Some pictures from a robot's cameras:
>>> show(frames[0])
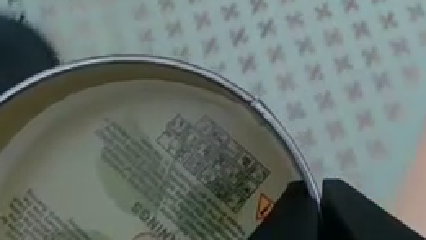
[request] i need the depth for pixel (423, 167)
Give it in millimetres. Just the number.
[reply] 318
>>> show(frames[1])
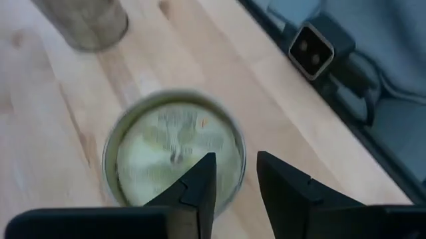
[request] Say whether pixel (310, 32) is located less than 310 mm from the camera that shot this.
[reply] yes
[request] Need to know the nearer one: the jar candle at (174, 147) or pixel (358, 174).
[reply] jar candle at (174, 147)
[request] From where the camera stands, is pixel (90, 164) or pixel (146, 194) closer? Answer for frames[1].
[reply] pixel (146, 194)
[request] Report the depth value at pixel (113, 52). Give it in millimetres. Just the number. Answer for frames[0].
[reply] 204
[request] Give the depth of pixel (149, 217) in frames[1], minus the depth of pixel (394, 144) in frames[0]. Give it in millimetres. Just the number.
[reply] -153
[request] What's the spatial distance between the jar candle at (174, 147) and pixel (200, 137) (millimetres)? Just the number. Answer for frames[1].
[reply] 16
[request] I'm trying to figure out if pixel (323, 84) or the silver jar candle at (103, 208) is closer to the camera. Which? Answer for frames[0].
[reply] silver jar candle at (103, 208)
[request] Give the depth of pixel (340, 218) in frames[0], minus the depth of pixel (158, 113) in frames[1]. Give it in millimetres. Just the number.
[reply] -46
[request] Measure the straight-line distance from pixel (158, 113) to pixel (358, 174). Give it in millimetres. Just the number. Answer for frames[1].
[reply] 193
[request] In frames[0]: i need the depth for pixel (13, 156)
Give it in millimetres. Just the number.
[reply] 127
